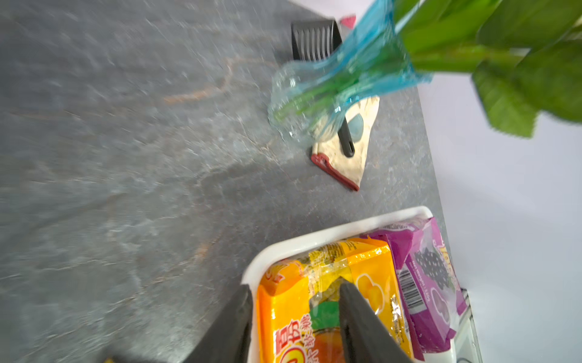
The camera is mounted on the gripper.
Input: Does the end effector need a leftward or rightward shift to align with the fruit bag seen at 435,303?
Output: Right
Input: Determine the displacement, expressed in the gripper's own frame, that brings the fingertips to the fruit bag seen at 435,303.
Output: 16.2 cm to the right; 13.6 cm down; 8.5 cm forward
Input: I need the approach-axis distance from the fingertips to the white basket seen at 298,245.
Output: Roughly 7.9 cm
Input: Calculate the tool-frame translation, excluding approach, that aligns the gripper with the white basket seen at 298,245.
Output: 0.4 cm to the right; 4.7 cm down
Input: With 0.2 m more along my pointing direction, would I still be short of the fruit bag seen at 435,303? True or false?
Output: False
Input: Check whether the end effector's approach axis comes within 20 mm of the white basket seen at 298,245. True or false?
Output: False
